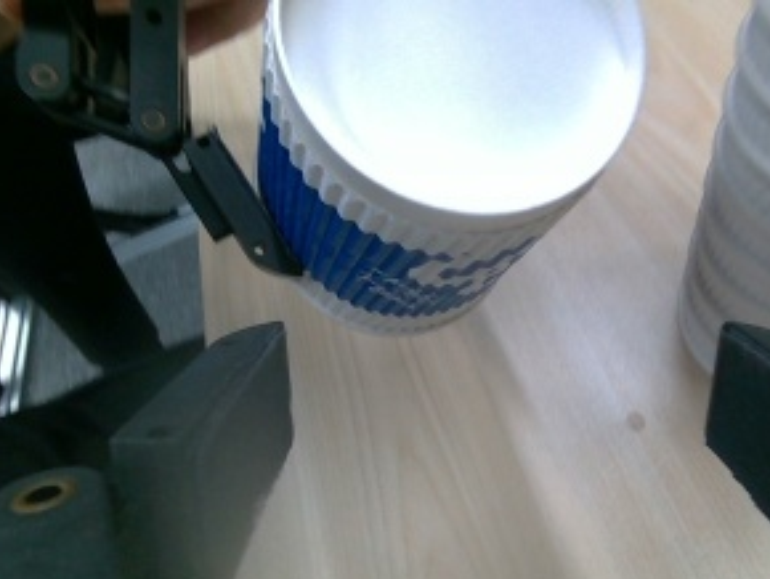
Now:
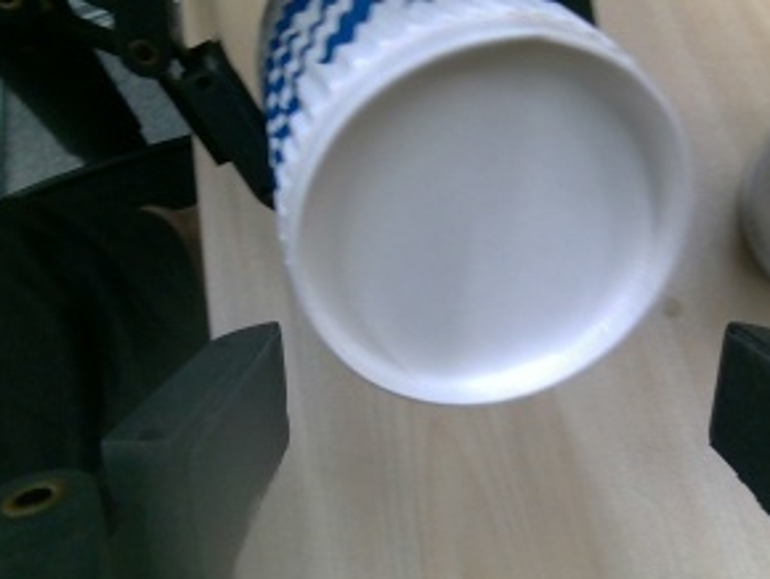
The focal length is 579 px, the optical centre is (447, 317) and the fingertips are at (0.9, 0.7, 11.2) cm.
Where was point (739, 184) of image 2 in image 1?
[674, 307]
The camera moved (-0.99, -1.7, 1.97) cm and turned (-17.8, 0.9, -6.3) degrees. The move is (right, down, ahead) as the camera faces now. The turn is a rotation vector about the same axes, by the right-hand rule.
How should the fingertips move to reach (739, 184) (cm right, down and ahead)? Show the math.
Same point in image 1: (674, 307)
Lens distortion: small
With the camera's turn undone = (674, 307) rotated by (17.8, -0.9, 6.3) degrees = (684, 148)
Disparity in x = 684 - 739 = -55 px
Pixels from centre = 684 - 447 = 237 px
Depth = (focal length * move right - pixels from centre * move ahead) / disparity = (579 * (-0.99) - 237 * 1.97) / (-55) = (-573.21 - 466.89) / (-55) = -1040.1 / (-55) = 18.9 cm
Right of the camera = (x - centre x) * depth / focal length = (739 - 447) * 18.9 / 579 = 9.5 cm
Down from the camera = (y - centre y) * depth / focal length = (184 - 317) * 18.9 / 579 = -4.3 cm
Offset = (right, down, depth) - fingertips = (9.5, -4.3, 18.9) - (0.9, 0.7, 11.2) = (8.6, -5.0, 7.7) cm
If I closed now, would that point be between the fingertips? no
